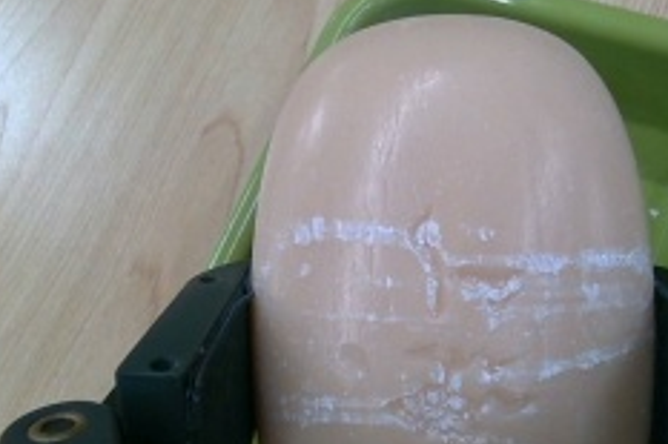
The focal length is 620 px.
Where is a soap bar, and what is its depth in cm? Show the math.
Location: (451, 264)
Edge pixels: (253, 326), (652, 326)
Size in pixels = 652 - 253 = 399 px
Actual size ≈ 5.4 cm
Distance = focal length × actual size / size in pixels = 620 × 5.4 / 399 = 8.4 cm
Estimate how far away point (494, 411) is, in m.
0.08
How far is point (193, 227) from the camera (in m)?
0.15
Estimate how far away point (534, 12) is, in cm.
11.5
